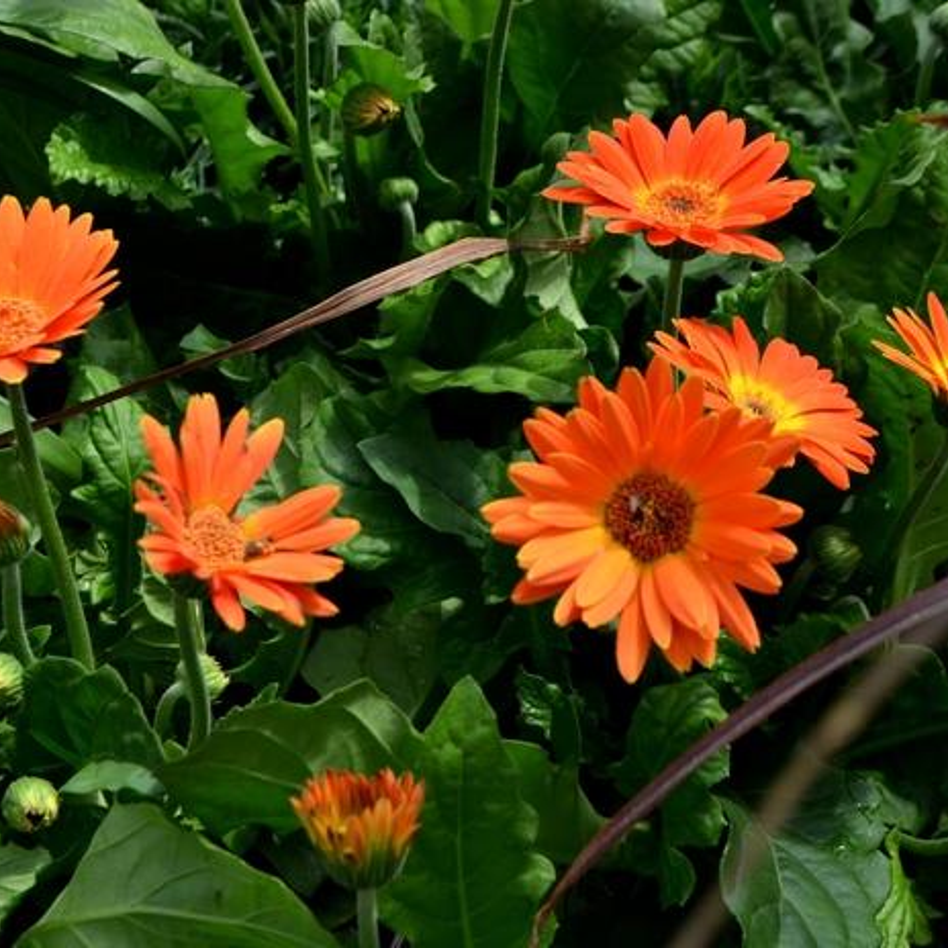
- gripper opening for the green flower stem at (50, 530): 0.2 inches.
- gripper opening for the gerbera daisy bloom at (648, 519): 3.4 inches.
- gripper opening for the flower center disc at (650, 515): 1.0 inches.
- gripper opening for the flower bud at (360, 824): 1.3 inches.
